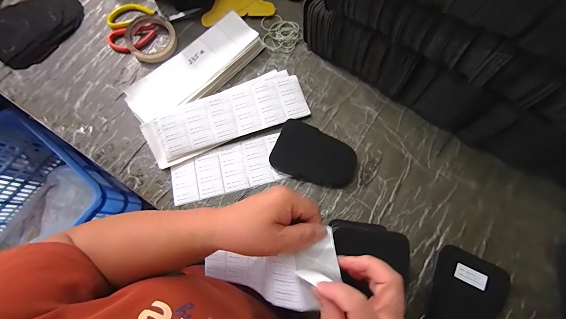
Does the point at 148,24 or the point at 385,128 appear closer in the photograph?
the point at 385,128

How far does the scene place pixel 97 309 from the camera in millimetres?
233

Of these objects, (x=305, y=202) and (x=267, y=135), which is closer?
(x=305, y=202)

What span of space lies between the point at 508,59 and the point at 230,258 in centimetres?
43.8

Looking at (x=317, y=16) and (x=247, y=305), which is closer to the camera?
(x=247, y=305)

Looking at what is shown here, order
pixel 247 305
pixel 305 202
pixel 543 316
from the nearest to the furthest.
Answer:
pixel 305 202 → pixel 247 305 → pixel 543 316

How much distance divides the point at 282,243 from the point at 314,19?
375mm

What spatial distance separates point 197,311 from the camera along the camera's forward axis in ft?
0.85

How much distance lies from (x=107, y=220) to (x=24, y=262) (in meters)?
0.08

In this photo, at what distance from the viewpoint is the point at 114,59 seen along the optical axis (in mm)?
529

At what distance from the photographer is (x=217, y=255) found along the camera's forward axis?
41.0 centimetres

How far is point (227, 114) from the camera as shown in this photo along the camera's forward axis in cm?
46.7

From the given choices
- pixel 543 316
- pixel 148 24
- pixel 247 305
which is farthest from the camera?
pixel 148 24

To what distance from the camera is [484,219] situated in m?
0.41

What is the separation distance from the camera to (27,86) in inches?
20.32

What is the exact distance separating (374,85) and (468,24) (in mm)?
187

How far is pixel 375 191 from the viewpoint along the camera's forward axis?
0.43 meters

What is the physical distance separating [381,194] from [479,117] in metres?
0.18

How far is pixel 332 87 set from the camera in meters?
0.49

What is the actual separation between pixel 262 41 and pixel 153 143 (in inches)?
10.93

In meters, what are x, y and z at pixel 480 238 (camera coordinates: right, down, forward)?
(0.299, 0.120, 0.400)

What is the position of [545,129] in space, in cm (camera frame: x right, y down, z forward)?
(33.7, -3.8, 33.9)

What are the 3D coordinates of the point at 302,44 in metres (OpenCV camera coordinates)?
(0.038, -0.226, 0.520)
